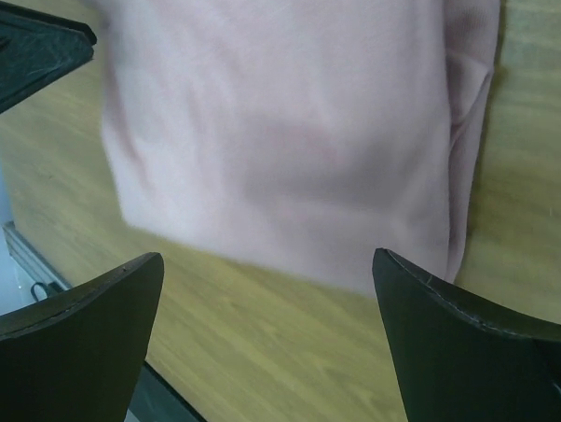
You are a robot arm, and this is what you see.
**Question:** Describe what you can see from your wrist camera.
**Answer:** A piece of pale pink fabric lies on a light wooden surface, with a fold along its right side. Dark gripper fingers show at the lower left and lower right, and another dark object pokes in at the upper left. Past the edge of the wood, at the lower left, there is a pale area with some dark items.

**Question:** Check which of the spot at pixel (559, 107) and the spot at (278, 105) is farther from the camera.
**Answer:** Between the spot at pixel (559, 107) and the spot at (278, 105), the one lying at greater depth is the spot at (278, 105).

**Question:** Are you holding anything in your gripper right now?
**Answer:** No, the gripper's fingers are open with nothing held between them.

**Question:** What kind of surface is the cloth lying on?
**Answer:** A light brown wooden surface

